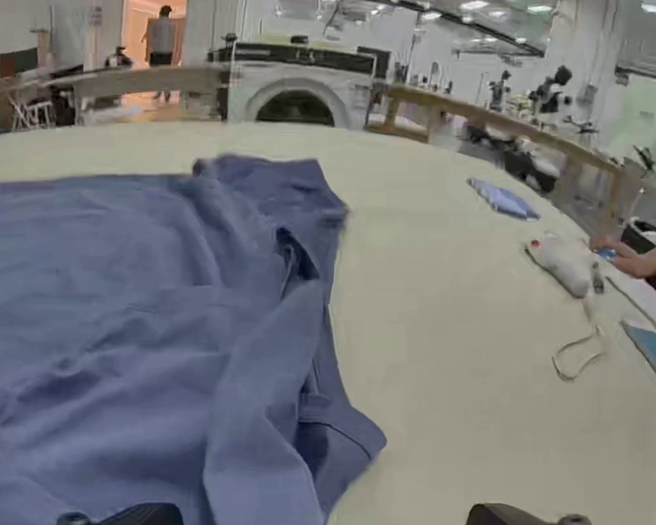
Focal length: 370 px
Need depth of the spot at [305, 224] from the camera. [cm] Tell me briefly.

I'd say 35.4 cm.

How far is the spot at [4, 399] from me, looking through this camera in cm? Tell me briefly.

Roughly 15.1 cm from the viewpoint.

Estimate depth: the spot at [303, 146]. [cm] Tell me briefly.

Estimated at 78.6 cm.

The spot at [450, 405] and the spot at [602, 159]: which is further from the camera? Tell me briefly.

Probably the spot at [602, 159].

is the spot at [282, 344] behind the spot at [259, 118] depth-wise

Nope.

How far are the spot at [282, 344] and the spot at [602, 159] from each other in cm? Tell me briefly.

They're about 220.3 cm apart.

